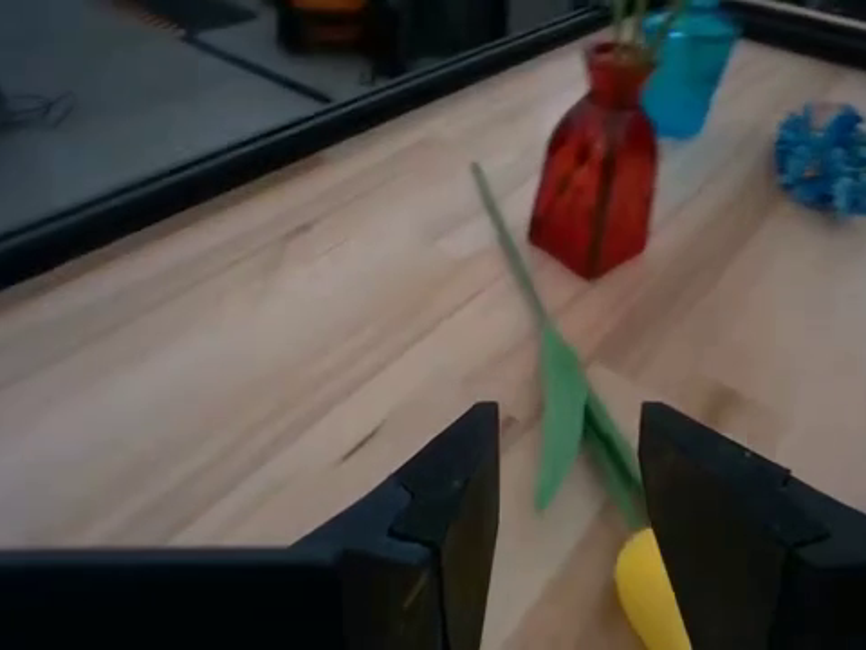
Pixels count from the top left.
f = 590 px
how far to strafe and how far to raise or lower to aim at the yellow tulip at pixel column 648, row 587
Measure in centimetres. Return JSON. Positive means right and down.
=> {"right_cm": 2.9, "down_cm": 8.0}
How far forward, along the gripper's axis, is the yellow tulip at pixel column 648, row 587 from the tips of the jaws in centimetres? Return JSON.
=> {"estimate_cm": 4.5}
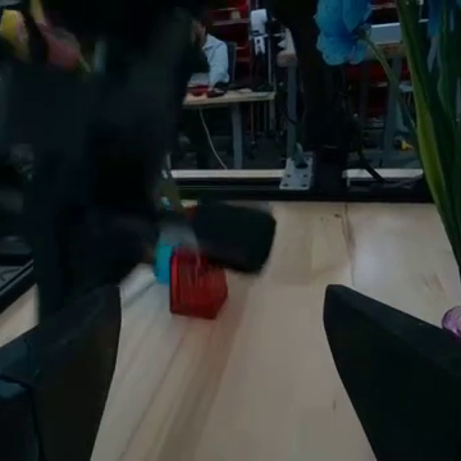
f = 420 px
How far forward, along the gripper's axis, is the red vase at pixel column 196, row 284 from the tips of the jaws in centimetres? Return JSON.
=> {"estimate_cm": 28.7}
